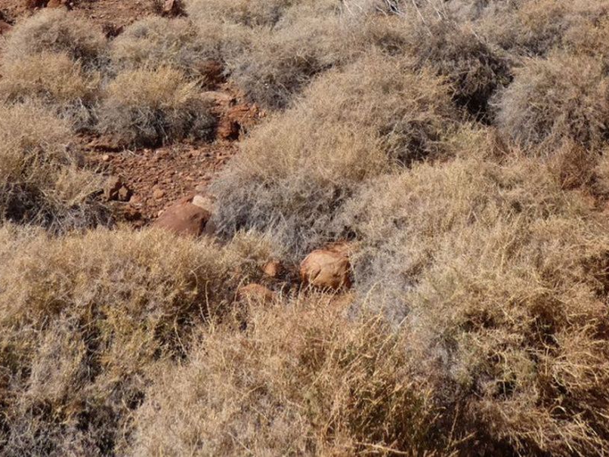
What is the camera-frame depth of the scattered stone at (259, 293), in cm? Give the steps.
Opposite edges: (237, 290), (275, 294)
True span across the line of sight ≈ 19.9 cm
Apparent span = √((275 − 237)² + (294 − 290)²) = 38 px
Focal length ≈ 580 px
Depth = focal length × true span ÷ apparent span = 580 × 19.9 ÷ 38 = 303.7 cm
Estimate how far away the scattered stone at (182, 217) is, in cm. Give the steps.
Opposite edges: (160, 213), (208, 228)
True span across the line of sight ≈ 33.1 cm
Apparent span = √((208 − 160)² + (228 − 213)²) = 50 px
Depth = focal length × true span ÷ apparent span = 580 × 33.1 ÷ 50 = 384.0 cm
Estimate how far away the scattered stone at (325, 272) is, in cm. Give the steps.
Opposite edges: (299, 269), (351, 269)
True span across the line of sight ≈ 30.1 cm
Apparent span = 351 − 299 = 52 px
Depth = focal length × true span ÷ apparent span = 580 × 30.1 ÷ 52 = 335.7 cm
